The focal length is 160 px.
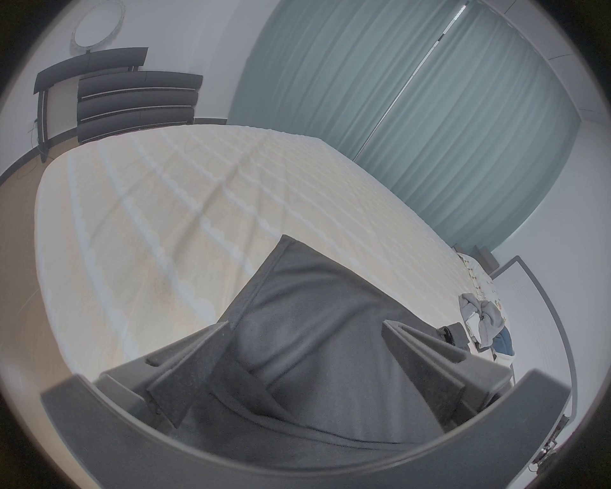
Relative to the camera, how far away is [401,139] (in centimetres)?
108.7

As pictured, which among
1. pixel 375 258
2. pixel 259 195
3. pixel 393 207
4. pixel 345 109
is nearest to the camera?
pixel 259 195

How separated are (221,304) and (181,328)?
4.7 centimetres

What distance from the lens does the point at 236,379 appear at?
0.11 metres

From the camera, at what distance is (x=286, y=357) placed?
14.2 cm

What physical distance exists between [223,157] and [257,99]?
175.9cm

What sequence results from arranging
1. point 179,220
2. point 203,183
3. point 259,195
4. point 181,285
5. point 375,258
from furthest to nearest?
point 375,258 > point 259,195 > point 203,183 > point 179,220 > point 181,285

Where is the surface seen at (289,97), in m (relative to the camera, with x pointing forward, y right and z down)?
(1.271, -0.132, -1.425)

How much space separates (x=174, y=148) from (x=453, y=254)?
158.7 cm

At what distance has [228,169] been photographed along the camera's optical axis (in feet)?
1.03

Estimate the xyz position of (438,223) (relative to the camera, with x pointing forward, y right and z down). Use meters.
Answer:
(1.290, 1.283, -0.193)

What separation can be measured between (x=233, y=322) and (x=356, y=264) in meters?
0.24

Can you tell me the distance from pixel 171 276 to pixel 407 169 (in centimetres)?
161.3

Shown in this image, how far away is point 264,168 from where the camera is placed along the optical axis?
0.38 m

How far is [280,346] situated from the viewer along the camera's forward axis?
0.484 feet

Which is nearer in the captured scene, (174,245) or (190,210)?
(174,245)

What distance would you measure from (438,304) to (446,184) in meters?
1.30

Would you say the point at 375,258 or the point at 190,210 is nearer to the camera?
the point at 190,210

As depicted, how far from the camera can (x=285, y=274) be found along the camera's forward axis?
0.21m

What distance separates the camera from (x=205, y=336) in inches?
2.69

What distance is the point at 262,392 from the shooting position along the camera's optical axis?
0.363 feet

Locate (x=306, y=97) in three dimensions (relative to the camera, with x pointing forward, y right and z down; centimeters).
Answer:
(121.5, 3.3, -135.9)
